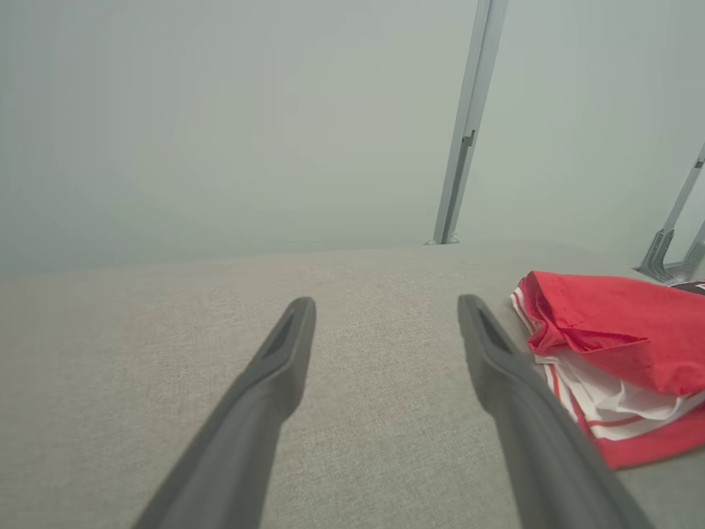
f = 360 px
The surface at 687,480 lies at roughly 195 millimeters from the camera.
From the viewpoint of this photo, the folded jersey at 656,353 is 219 millimeters away.
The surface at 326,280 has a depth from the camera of 383 millimeters.
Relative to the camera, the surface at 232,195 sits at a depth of 675 millimeters.
